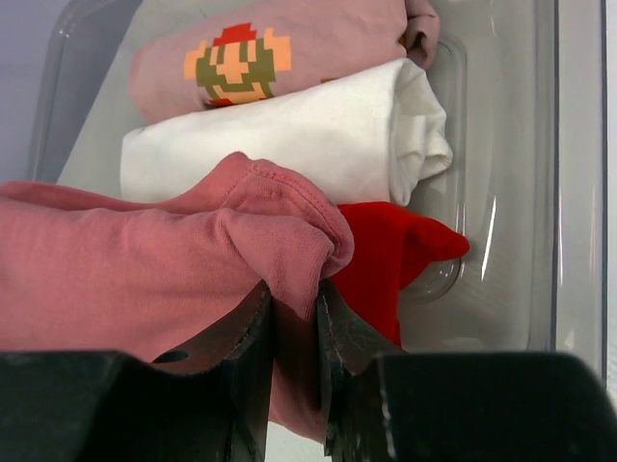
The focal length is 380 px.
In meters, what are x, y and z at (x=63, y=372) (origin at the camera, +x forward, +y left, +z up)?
(0.033, 0.022, -0.012)

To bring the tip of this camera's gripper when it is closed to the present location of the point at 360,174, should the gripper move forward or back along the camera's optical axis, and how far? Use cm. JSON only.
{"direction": "forward", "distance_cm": 7.5}

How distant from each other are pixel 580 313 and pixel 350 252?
0.082 metres

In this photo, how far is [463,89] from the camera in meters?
0.249

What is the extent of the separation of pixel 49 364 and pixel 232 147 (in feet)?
0.821

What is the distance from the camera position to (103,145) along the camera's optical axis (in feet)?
1.481

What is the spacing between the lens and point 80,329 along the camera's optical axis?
185mm

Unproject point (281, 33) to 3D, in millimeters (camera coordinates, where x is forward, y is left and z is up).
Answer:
(255, 19, 136)

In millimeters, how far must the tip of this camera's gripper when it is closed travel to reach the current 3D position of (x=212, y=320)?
40

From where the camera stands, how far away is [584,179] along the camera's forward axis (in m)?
0.138

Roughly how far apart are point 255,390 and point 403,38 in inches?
9.31

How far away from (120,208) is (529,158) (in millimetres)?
239

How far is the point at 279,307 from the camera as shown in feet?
0.424

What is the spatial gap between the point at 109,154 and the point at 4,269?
0.271m

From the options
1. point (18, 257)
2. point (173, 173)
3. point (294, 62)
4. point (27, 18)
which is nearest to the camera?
point (18, 257)

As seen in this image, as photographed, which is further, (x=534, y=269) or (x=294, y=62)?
(x=294, y=62)

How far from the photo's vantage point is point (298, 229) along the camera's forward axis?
0.439 feet

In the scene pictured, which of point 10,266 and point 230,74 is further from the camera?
point 230,74

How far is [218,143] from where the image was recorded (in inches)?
10.98

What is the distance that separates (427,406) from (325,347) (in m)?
0.052

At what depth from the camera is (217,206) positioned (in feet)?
0.580

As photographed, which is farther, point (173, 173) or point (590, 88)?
point (173, 173)

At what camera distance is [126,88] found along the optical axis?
445mm

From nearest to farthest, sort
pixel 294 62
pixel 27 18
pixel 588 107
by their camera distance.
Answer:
pixel 588 107, pixel 294 62, pixel 27 18

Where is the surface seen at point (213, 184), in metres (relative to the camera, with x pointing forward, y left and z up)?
(0.177, 0.045, 0.023)

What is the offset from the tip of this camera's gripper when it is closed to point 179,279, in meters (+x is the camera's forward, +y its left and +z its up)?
(0.012, 0.050, 0.000)

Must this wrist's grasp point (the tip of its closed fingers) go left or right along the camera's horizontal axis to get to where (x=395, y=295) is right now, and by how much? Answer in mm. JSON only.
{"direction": "right", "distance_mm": 50}
